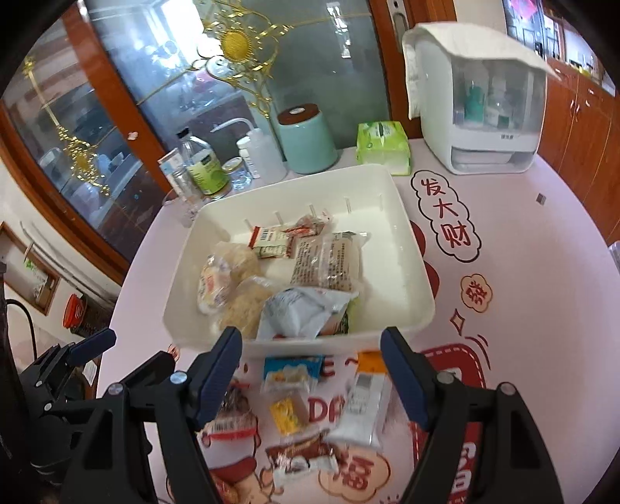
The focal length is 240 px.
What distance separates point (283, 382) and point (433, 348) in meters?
0.177

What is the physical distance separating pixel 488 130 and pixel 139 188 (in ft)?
5.980

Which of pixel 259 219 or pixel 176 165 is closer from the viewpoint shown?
pixel 259 219

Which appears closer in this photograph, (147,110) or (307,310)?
(307,310)

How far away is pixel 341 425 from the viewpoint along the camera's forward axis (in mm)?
170

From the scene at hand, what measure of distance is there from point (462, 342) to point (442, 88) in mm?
377

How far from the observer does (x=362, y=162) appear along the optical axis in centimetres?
41.4

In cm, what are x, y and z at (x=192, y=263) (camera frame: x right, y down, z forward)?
(-18.2, -0.6, 33.4)

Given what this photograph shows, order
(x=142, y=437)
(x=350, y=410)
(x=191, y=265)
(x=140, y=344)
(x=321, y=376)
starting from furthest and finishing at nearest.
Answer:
(x=140, y=344), (x=191, y=265), (x=321, y=376), (x=350, y=410), (x=142, y=437)

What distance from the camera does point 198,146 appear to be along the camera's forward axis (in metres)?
0.440

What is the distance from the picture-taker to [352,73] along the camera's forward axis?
0.391m

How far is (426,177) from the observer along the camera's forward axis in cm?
39.4

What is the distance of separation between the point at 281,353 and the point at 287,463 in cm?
13.3

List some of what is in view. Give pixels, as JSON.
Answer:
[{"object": "white plastic bin", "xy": [407, 271]}]

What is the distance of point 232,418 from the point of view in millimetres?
251

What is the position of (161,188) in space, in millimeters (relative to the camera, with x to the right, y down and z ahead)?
(-460, -241, 595)

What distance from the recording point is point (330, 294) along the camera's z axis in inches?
9.65

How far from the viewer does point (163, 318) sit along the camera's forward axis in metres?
0.261
